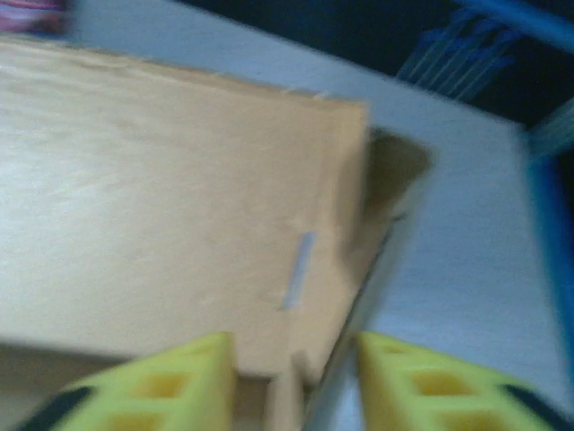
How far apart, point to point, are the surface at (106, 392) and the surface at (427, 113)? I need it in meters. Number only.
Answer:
0.566
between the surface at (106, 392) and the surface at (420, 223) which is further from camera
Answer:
surface at (420, 223)
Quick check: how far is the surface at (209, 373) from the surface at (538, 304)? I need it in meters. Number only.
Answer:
0.514
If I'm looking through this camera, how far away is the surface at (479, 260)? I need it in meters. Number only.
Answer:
0.449
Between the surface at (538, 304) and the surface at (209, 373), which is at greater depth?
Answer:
surface at (538, 304)
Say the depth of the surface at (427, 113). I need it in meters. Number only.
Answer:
0.535
